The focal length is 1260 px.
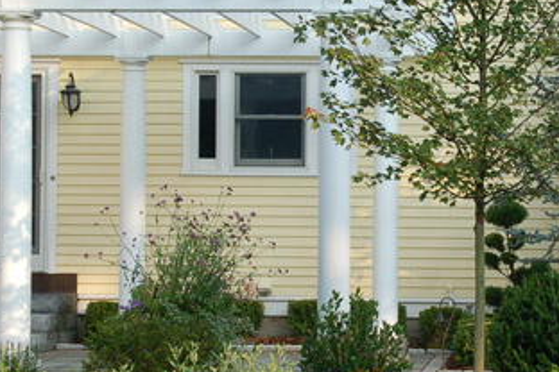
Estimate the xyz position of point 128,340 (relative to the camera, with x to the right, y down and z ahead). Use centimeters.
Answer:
(-107, 110, 909)

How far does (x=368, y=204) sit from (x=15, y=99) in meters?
5.27

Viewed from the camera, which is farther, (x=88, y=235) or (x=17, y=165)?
(x=88, y=235)

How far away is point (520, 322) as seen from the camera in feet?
29.8

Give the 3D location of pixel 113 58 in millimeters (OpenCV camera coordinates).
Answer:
(-1900, -1479, 14828)

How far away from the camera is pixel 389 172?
8072mm

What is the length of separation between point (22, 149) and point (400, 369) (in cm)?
396

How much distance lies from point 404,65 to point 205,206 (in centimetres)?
291

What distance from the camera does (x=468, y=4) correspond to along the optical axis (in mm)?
7731

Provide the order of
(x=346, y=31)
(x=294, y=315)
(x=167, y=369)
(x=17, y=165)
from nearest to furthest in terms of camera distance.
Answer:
(x=346, y=31)
(x=167, y=369)
(x=17, y=165)
(x=294, y=315)

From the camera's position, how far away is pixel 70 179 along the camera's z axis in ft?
50.8

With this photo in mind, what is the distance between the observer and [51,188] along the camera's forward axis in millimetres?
15496

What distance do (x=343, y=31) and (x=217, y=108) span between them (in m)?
7.66

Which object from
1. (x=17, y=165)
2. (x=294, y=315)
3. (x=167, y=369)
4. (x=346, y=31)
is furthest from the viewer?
(x=294, y=315)

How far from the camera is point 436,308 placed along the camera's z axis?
14166 mm

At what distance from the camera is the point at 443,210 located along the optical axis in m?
14.7

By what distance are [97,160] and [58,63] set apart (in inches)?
49.8

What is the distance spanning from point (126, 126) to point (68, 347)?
2.68 m

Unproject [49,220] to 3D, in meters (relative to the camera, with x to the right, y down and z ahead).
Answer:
(-2.75, 0.42, 15.47)

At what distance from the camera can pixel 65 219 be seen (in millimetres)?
15453

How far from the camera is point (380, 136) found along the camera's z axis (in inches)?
309

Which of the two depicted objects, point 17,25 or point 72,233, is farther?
point 72,233
